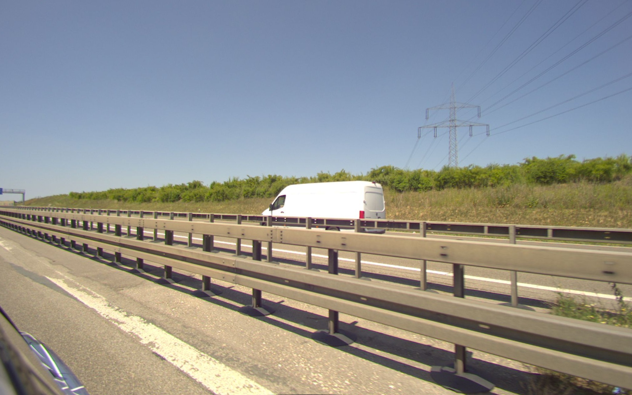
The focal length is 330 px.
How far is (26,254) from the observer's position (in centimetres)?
962

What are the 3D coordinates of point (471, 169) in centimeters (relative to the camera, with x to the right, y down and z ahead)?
(1509, -249, 3084)

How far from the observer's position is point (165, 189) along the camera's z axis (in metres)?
71.1

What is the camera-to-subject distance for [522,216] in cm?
2388

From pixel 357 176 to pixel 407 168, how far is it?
5.76m

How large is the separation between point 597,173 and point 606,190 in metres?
1.54

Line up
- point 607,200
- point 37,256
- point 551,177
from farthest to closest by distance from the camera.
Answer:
1. point 551,177
2. point 607,200
3. point 37,256

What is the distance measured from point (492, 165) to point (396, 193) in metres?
22.0

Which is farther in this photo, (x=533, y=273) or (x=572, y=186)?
(x=572, y=186)

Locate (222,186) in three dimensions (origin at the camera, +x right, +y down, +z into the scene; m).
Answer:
(-15.11, -1.73, 56.05)

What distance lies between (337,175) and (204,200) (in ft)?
86.3

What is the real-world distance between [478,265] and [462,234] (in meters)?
3.02

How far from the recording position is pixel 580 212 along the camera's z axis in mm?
22207

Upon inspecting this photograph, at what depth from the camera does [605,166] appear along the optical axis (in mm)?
23794

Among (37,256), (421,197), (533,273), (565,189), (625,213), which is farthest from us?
(565,189)

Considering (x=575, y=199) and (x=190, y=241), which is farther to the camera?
(x=575, y=199)

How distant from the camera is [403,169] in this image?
37.9 metres

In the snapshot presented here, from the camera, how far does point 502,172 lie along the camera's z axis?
28.9 m

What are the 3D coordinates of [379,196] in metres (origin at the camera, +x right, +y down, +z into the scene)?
(2.64, 0.01, 12.80)

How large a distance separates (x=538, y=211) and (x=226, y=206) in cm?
3915

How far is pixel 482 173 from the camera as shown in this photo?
29.1 m

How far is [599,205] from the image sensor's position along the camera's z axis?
867 inches

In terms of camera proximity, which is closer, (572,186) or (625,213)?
(625,213)
